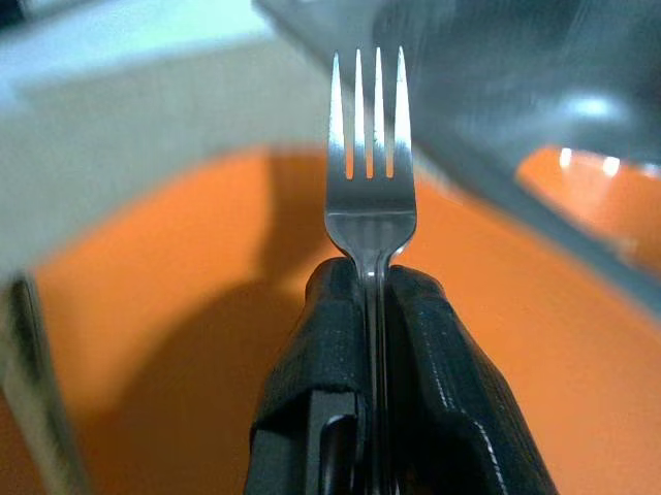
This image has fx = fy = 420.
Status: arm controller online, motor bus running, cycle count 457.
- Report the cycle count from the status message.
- The cycle count is 457.
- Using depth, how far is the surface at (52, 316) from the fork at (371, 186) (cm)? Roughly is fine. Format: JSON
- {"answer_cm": 10}
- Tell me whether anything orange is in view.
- Yes, there is a large orange surface in view.
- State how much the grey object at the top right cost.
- Can't tell from the photo.
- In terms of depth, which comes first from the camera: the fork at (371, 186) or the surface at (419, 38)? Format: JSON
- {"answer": "fork at (371, 186)"}
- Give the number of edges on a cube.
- Twelve edges.
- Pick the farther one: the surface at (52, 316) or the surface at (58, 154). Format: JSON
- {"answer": "surface at (58, 154)"}
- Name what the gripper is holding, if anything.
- The gripper is holding a metal fork.
